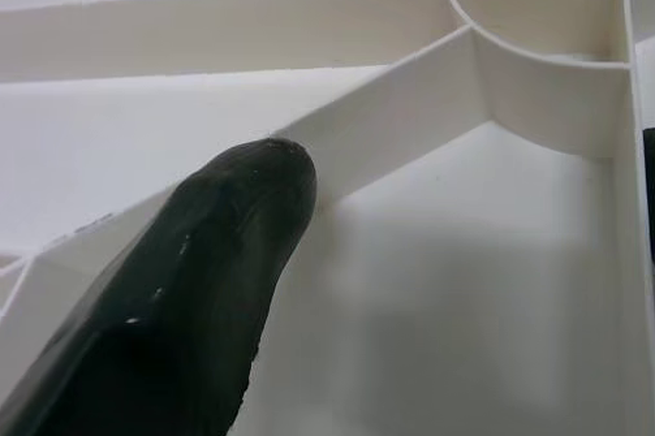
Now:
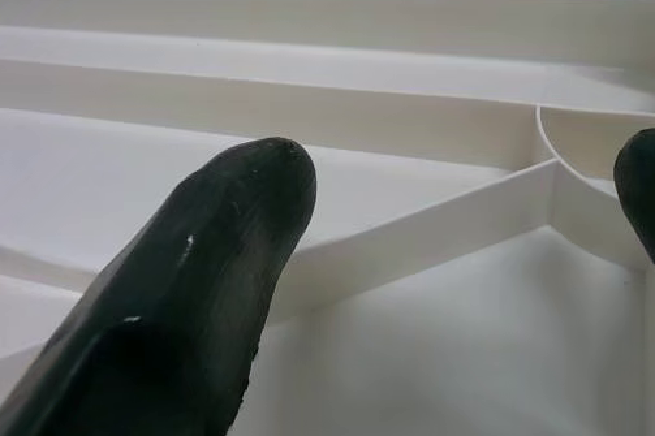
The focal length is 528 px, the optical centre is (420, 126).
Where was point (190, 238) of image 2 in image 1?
on the gripper
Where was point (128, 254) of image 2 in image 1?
on the gripper
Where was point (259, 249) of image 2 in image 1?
on the gripper
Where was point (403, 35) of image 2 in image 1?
out of view
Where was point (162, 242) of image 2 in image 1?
on the gripper
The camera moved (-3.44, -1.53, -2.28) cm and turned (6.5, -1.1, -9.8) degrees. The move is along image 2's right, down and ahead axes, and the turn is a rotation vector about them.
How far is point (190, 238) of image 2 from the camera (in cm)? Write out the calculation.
In image 1: it moves with the camera, so can't triangulate
Depth by eye ≈ 6.3 cm
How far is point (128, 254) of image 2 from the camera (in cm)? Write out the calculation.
In image 1: it moves with the camera, so can't triangulate
Depth by eye ≈ 6.3 cm
